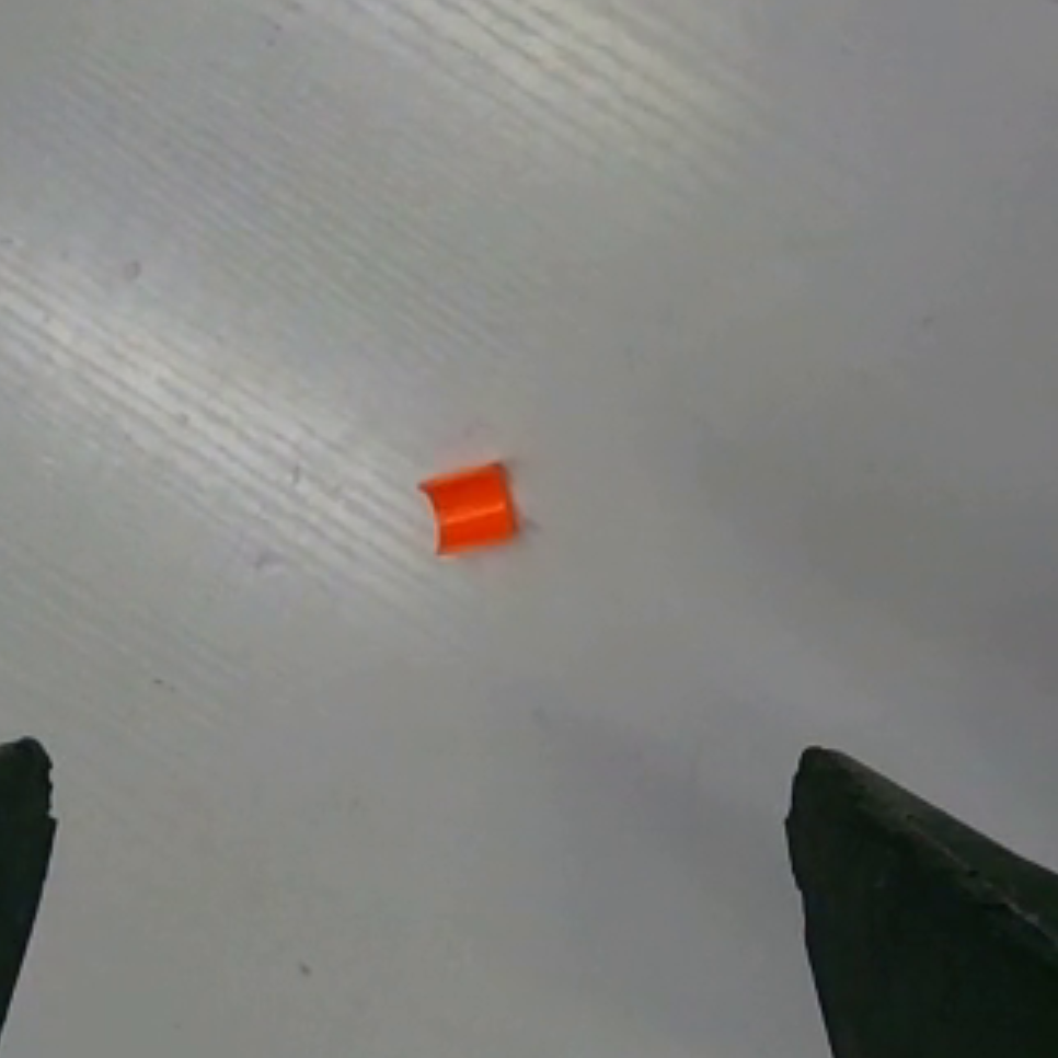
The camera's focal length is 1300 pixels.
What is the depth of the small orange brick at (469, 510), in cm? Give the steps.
True span ≈ 1.7 cm
Edge pixels: (436, 519), (515, 499)
Span in the image = √((515 − 436)² + (519 − 499)²) = 81 px
Depth = focal length × true span / span in the image = 1300 × 1.7 / 81 = 27.3 cm
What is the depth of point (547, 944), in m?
0.294
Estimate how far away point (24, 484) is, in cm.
30.4
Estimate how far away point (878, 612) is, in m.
0.256
